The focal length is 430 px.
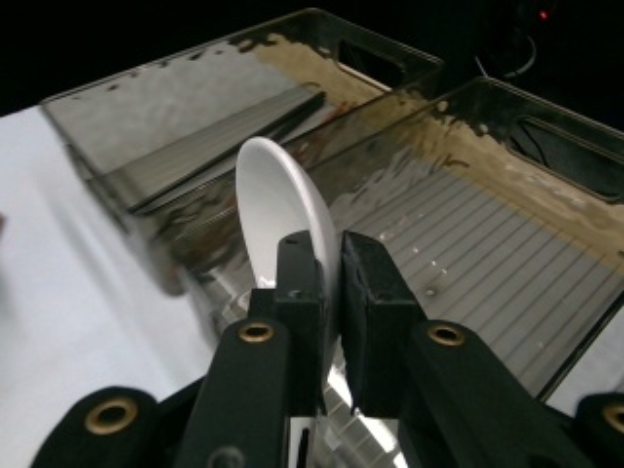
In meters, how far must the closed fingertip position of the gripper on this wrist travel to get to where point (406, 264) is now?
0.187

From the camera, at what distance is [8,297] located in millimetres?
266

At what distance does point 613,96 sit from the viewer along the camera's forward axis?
130.2 centimetres

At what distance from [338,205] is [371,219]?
0.137 ft

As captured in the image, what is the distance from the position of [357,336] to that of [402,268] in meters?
0.217

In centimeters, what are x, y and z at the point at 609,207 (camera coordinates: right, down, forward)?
(19.7, -1.8, 29.3)

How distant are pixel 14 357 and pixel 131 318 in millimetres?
69

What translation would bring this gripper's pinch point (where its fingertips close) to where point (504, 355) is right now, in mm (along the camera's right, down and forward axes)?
(107, 63, 134)

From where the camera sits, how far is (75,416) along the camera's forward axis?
52 mm

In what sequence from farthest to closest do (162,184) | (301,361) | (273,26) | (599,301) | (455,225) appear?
(273,26) → (162,184) → (455,225) → (599,301) → (301,361)

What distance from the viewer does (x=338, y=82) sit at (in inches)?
16.67

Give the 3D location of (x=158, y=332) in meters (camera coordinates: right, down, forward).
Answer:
(-0.093, 0.060, 0.251)

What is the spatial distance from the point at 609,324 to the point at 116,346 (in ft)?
0.950

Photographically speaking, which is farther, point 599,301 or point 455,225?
point 455,225

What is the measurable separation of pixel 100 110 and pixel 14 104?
9.19 inches

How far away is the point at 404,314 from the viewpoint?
0.233 feet

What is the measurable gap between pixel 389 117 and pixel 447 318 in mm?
147

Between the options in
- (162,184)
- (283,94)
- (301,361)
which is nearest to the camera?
(301,361)

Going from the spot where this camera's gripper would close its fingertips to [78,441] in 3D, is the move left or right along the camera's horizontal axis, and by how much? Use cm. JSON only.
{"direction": "left", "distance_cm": 2.9}

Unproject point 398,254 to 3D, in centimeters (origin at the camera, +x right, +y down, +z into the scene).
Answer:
(5.9, 1.4, 29.5)

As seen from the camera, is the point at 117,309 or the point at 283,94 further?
the point at 283,94

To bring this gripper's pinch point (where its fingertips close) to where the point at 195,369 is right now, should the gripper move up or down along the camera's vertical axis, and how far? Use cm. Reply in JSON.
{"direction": "down", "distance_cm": 7.0}

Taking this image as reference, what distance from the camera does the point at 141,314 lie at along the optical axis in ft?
0.852

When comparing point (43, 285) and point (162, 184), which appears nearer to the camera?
point (43, 285)

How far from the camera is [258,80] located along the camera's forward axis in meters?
0.405

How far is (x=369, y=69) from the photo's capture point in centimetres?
41.0

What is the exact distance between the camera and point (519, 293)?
27.5 centimetres
